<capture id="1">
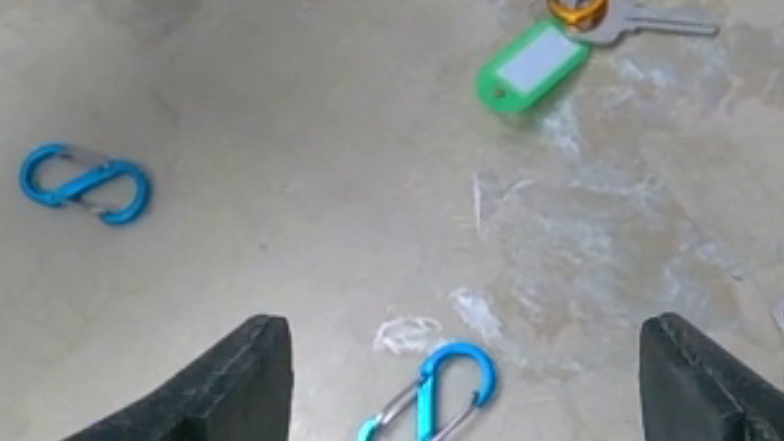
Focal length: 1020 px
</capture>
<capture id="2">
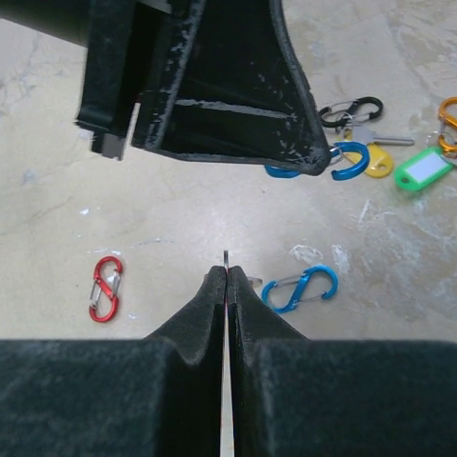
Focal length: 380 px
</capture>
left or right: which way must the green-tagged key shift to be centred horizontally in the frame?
left

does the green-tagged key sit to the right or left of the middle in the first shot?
right

